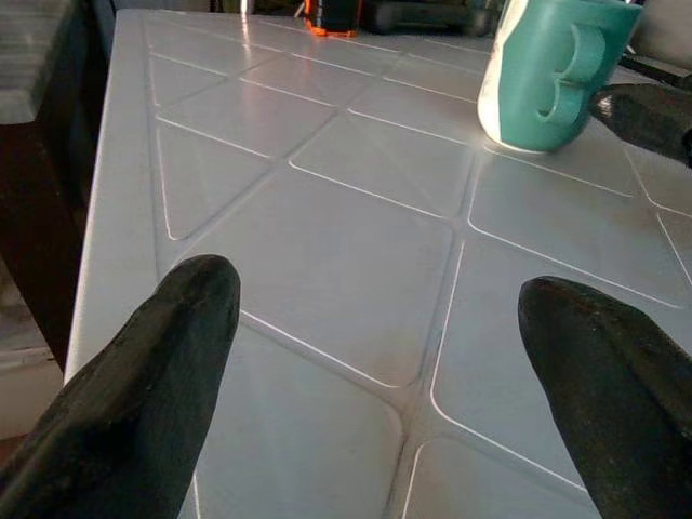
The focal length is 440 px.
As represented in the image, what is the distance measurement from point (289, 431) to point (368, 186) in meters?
0.152

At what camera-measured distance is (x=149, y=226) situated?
191 mm

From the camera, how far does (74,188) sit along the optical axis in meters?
0.377

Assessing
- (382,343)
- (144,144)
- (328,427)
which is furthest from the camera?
(144,144)

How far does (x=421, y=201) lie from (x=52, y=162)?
0.911 ft

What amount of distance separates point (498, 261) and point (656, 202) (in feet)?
0.486

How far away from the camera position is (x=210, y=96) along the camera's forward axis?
0.327 metres

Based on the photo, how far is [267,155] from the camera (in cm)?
26.0

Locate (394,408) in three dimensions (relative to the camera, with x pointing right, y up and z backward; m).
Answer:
(0.013, -0.045, -0.134)

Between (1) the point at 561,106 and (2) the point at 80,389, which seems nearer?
(2) the point at 80,389

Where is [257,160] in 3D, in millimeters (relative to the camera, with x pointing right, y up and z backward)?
(-53, 58, -253)

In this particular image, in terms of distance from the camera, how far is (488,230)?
223 millimetres

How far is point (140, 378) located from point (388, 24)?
0.611 metres

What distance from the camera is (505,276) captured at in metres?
0.195

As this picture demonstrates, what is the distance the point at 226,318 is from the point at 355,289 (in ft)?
0.292

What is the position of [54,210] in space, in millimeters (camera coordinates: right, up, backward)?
(-237, 41, -352)

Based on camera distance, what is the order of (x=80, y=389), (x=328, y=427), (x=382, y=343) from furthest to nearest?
(x=382, y=343) → (x=328, y=427) → (x=80, y=389)

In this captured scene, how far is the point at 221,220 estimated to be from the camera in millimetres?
201

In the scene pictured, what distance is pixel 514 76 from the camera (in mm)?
282

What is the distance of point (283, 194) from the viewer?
227 millimetres

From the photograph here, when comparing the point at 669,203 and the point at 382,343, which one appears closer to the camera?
the point at 382,343

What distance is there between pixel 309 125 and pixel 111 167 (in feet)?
0.424

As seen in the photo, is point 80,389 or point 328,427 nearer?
point 80,389
